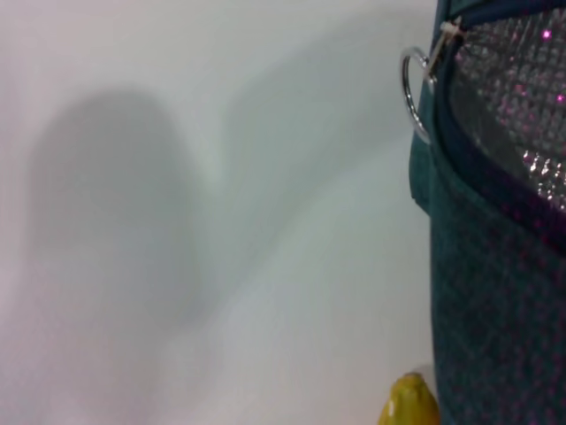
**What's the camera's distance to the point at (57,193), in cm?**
About 28.5 cm.

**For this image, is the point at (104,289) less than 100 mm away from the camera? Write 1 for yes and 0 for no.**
0

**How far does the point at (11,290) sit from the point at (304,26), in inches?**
About 8.1 in.

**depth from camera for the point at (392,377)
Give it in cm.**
About 23.0 cm.

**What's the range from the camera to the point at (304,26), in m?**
About 0.301 m.

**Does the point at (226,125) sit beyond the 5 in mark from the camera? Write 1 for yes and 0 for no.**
1

